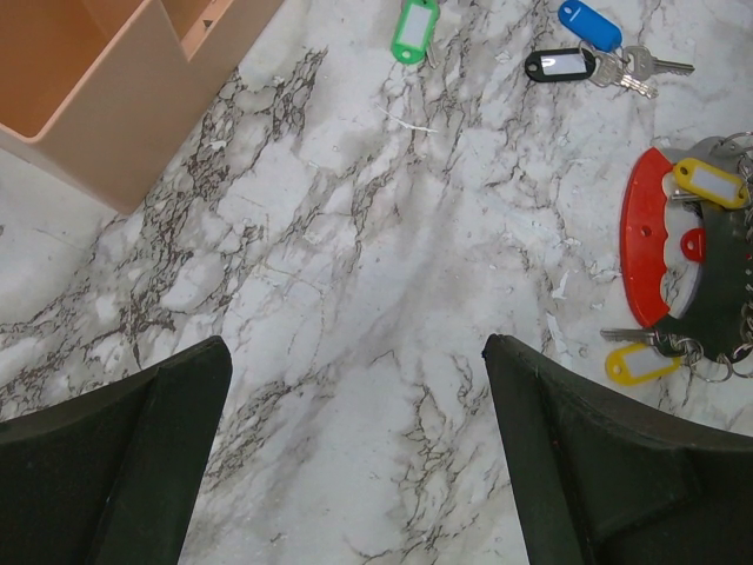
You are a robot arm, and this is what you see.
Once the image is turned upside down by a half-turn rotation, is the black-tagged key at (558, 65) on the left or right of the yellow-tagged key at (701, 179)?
Right
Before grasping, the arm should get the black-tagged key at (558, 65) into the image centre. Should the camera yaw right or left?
Right
